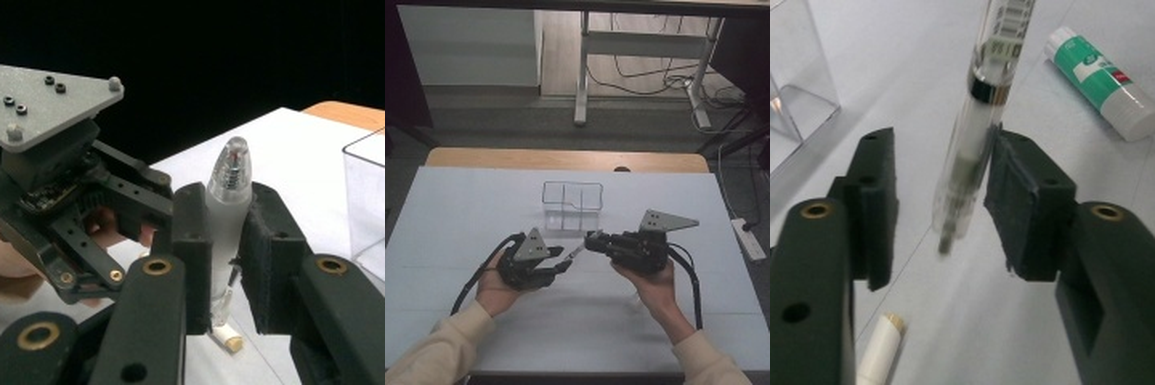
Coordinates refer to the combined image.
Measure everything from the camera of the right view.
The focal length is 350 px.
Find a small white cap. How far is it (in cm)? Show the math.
Position in the image: (879, 353)
Opposite edges: (869, 347), (896, 357)
Apparent size = sqrt((896 - 869)**2 + (357 - 347)**2) = 29 px
Actual size ~ 1.3 cm
Distance = focal length * actual size / apparent size = 350 * 1.3 / 29 = 15.7 cm
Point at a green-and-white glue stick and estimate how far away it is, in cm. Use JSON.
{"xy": [1104, 82], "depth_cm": 21.7}
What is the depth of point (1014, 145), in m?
0.10
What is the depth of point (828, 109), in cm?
24.2
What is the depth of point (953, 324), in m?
0.16
